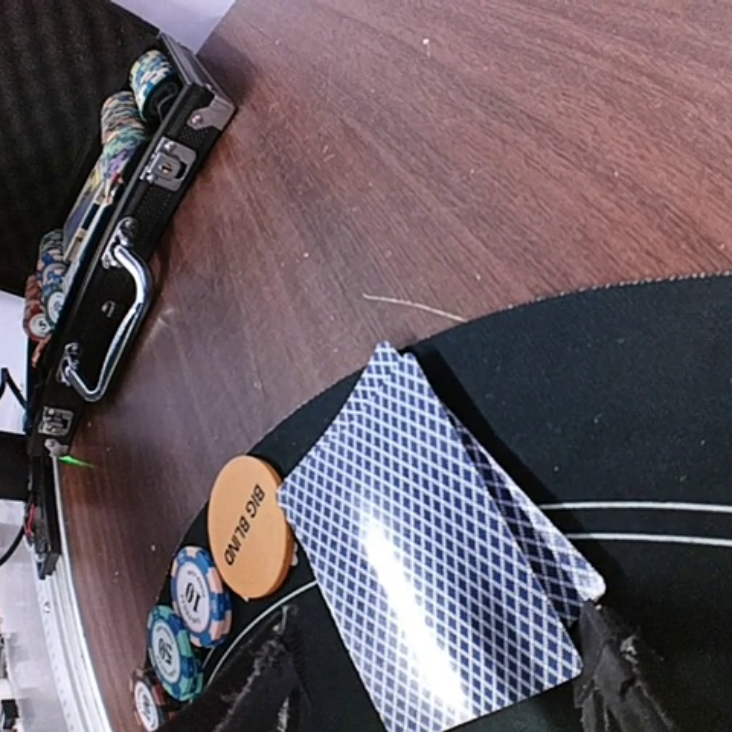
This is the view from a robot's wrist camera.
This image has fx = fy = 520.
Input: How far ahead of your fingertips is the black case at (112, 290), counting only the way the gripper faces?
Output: Approximately 203 millimetres.
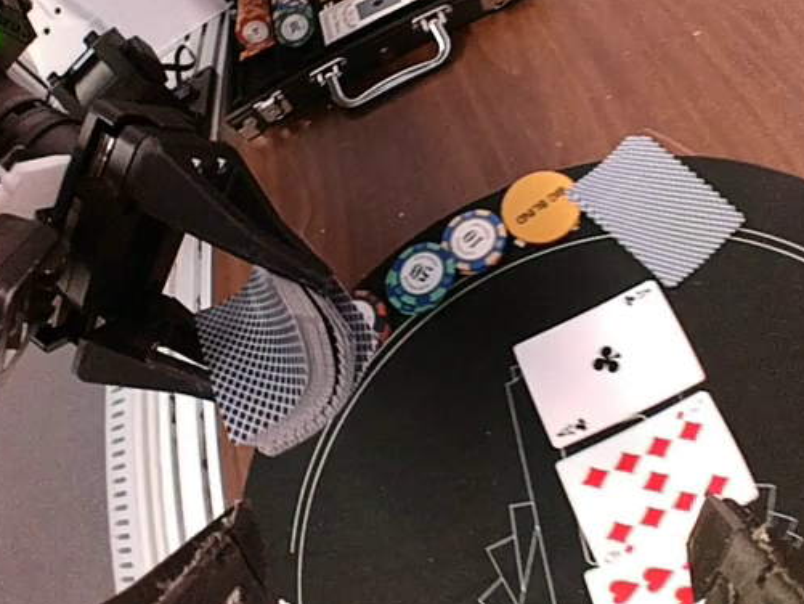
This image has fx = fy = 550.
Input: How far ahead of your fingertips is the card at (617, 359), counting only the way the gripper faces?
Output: Approximately 164 millimetres.
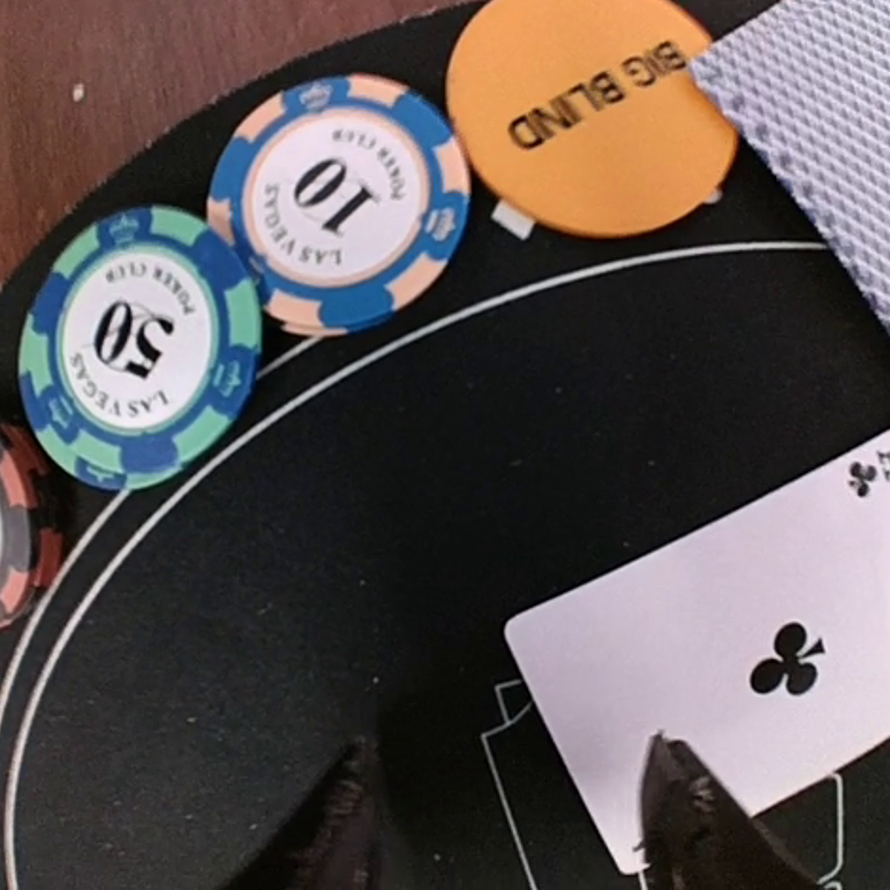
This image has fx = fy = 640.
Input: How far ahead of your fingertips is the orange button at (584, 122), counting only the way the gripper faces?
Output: Approximately 42 millimetres.
